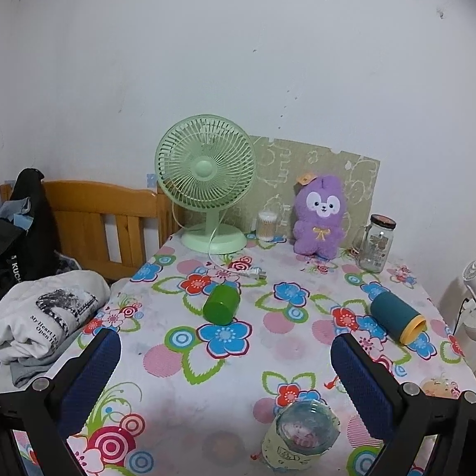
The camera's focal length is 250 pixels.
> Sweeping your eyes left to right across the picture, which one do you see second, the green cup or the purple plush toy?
The purple plush toy
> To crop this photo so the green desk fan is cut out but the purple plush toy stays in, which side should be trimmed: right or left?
Left
